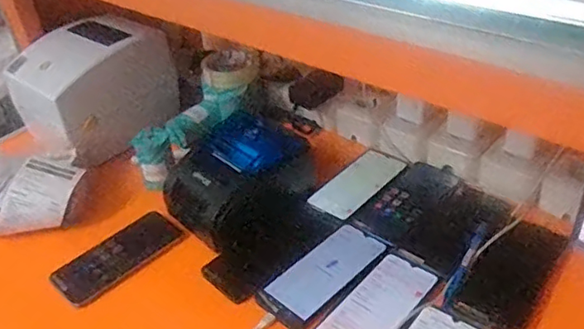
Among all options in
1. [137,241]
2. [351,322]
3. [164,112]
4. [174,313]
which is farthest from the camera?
[164,112]

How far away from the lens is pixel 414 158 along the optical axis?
0.827 m

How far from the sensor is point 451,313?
604 millimetres

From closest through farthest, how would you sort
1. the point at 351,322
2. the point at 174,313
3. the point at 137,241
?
the point at 351,322 < the point at 174,313 < the point at 137,241

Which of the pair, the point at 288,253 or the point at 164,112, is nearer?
the point at 288,253

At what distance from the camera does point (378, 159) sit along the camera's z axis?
2.733 ft

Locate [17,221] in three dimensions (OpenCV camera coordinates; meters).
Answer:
(-0.372, 0.077, 0.779)

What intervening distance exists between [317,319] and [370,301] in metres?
0.061

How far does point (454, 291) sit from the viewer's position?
0.630 meters

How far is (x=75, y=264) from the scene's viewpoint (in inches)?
29.22

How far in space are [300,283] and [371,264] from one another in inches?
3.41

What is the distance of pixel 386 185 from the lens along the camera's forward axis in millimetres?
783

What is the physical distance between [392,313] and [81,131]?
53.5 centimetres

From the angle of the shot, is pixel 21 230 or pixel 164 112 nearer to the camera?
pixel 21 230

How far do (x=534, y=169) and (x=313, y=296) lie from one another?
0.335 metres

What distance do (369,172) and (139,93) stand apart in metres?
0.376

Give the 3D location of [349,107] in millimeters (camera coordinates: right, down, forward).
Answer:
(89, -89, 890)

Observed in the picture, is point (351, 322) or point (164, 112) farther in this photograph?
point (164, 112)

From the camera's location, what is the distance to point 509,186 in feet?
2.509

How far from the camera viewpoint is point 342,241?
71.5 centimetres

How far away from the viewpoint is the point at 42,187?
795mm

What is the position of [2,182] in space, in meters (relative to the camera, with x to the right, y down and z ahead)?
(-0.401, 0.025, 0.797)

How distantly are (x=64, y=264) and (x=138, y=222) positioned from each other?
0.106m
